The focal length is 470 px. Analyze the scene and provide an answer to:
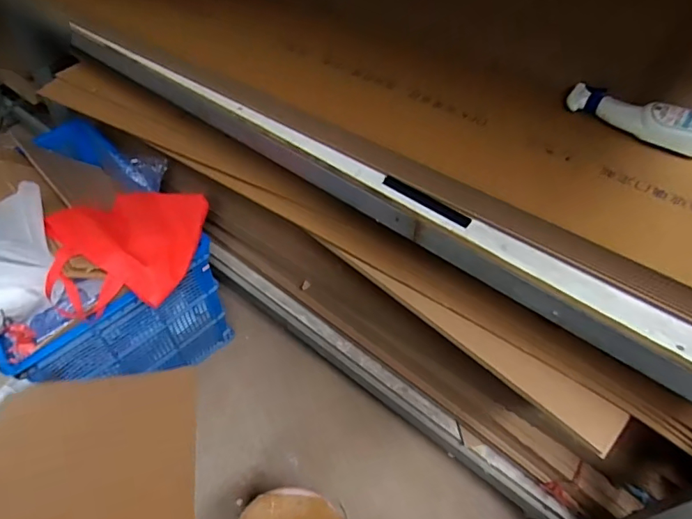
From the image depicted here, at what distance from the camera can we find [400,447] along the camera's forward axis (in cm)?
136.4

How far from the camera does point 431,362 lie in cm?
127.6

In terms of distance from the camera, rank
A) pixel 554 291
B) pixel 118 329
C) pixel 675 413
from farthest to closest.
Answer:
pixel 118 329 > pixel 675 413 > pixel 554 291

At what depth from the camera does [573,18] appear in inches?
45.01

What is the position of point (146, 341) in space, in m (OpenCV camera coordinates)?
(-0.564, 0.230, 1.285)

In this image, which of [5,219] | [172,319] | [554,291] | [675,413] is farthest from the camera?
[172,319]

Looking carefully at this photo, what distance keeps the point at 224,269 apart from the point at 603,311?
3.926ft

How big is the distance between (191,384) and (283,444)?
77.3cm

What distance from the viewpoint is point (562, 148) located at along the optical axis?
0.924 m

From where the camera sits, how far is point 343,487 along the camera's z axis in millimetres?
1335

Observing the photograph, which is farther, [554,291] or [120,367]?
[120,367]

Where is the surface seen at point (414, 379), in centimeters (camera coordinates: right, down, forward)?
(18.8, 33.4, 132.5)

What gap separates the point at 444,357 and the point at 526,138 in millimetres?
581

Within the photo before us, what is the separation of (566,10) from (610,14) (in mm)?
128

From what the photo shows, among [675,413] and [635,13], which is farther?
[635,13]

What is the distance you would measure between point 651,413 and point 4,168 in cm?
162.2

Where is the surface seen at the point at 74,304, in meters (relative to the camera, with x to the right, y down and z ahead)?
(-0.633, 0.105, 1.047)

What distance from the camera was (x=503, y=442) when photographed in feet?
3.944

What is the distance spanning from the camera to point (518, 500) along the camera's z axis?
1255 mm

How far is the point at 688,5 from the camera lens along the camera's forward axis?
3.007ft

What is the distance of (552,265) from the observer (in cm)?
79.3

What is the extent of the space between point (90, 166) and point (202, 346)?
0.774m

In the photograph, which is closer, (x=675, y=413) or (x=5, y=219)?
(x=675, y=413)
